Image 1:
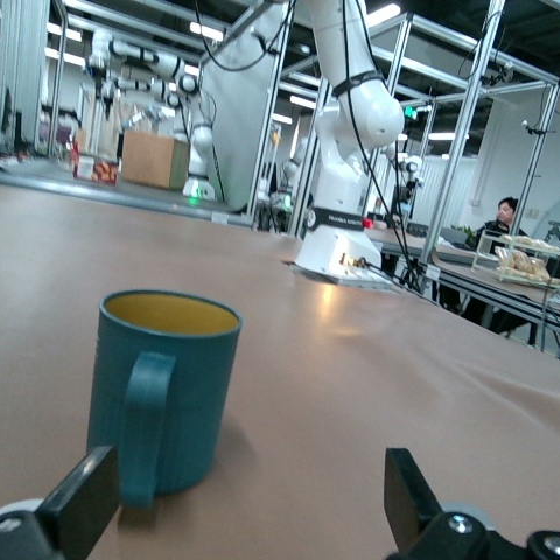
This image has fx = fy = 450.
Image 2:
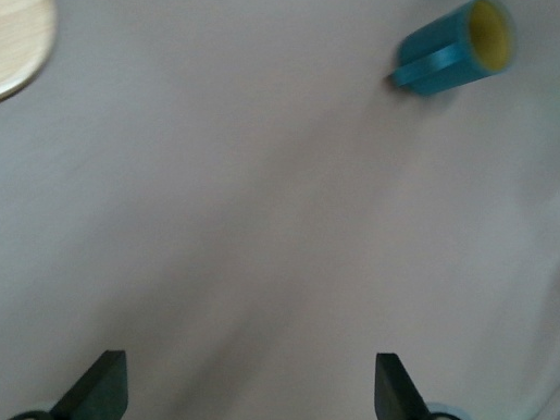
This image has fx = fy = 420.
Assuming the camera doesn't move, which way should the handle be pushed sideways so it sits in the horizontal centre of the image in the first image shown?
Right
